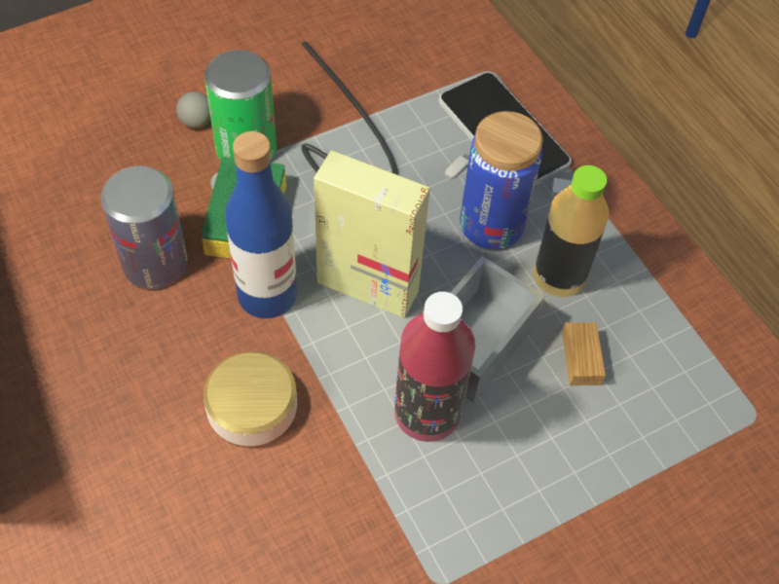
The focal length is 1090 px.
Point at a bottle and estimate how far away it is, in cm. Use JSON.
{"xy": [573, 234], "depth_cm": 101.7}
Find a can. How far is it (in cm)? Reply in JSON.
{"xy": [145, 226], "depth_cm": 100.3}
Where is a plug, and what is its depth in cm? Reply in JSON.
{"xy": [457, 166], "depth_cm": 118.7}
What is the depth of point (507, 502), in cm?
99.1
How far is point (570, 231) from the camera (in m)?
1.016
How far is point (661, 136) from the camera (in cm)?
231.6
